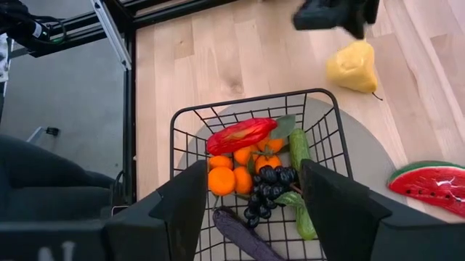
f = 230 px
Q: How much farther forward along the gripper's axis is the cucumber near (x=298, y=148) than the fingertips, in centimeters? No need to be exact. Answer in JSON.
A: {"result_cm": 24}
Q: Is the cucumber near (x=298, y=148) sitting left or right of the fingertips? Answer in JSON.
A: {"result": "right"}
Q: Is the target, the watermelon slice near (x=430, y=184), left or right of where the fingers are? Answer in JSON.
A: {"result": "right"}
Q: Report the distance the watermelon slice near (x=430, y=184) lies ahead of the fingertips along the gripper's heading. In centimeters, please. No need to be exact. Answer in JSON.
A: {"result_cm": 19}
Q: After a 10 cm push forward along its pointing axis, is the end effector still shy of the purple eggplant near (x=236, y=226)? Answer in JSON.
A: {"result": true}
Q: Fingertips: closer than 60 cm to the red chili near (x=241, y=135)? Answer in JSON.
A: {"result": true}
